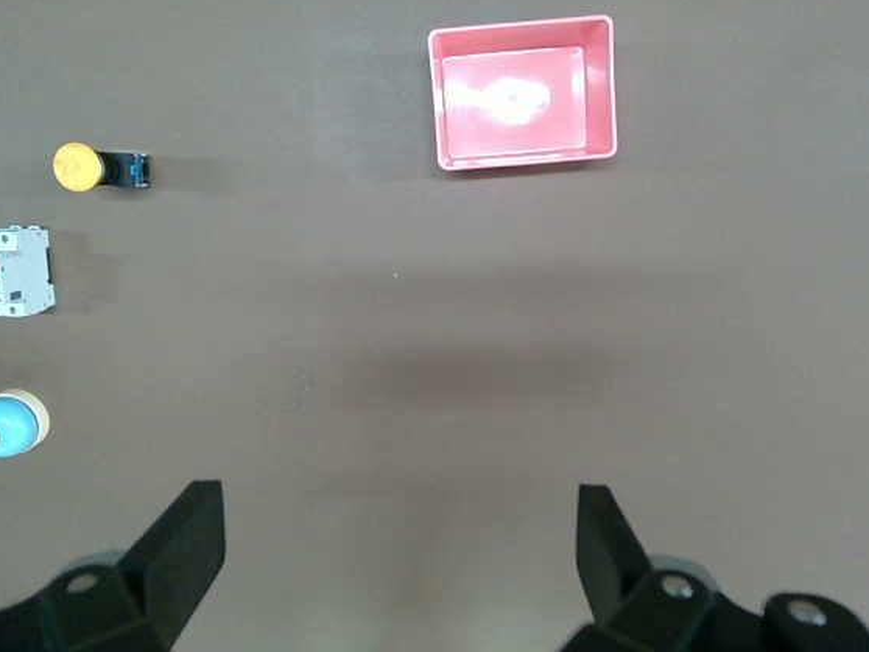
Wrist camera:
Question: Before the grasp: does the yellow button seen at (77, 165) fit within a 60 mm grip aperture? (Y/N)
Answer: Y

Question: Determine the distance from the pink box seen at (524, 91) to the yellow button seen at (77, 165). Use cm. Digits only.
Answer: 37.7

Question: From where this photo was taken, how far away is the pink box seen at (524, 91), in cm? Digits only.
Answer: 53.6

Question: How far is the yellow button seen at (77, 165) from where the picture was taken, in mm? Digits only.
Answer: 478

